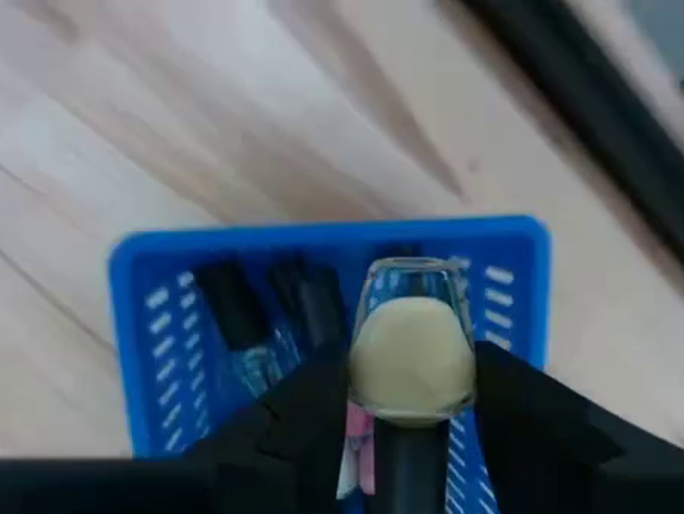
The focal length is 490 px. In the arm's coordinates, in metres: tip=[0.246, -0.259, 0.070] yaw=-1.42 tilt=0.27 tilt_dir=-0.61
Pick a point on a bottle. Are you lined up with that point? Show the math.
Bottle: at (408, 358)
Spot straight below the gripper: (409, 359)
Offset right in the image ≈ -0.004 m
Offset up in the image ≈ 0.005 m
Image right, in the arm's axes = (cos(yaw), sin(yaw)) = (cos(-1.42), sin(-1.42)) = (0.150, -0.989)
Image up, in the arm's axes = (-sin(yaw), cos(yaw)) = (0.989, 0.150)
Move = offset right × image right + offset up × image up = -0.004 × (0.150, -0.989) + 0.005 × (0.989, 0.150) = (0.004, 0.005) m
Goal = tip + move = (0.246, -0.259) + (0.004, 0.005) = (0.250, -0.254) m
Distance to move = √(0.004² + 0.005²) = 0.006 m
Lined up (within 0.02 m)? 0.006 < 0.02, so yes
